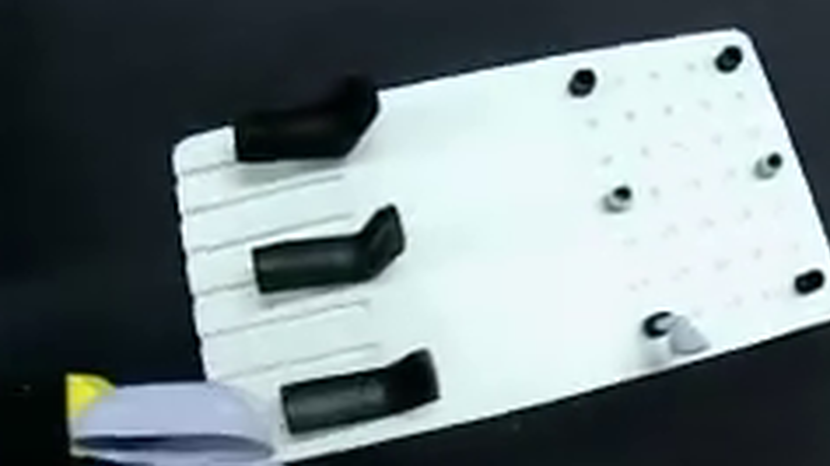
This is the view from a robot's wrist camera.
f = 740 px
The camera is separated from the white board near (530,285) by 0.327 m.
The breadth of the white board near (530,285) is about 0.160 m.
